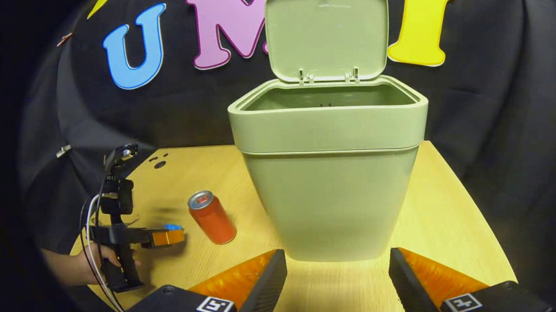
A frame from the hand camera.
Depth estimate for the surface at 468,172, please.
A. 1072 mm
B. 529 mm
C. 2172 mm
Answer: B.
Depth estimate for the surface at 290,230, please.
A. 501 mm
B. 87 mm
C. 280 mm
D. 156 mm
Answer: C.
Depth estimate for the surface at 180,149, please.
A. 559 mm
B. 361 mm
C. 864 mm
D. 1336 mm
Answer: C.
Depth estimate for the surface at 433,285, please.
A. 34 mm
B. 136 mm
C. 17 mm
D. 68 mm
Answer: D.
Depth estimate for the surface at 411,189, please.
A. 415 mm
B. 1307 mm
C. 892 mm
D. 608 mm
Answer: A.
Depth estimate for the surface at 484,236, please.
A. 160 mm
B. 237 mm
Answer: B.
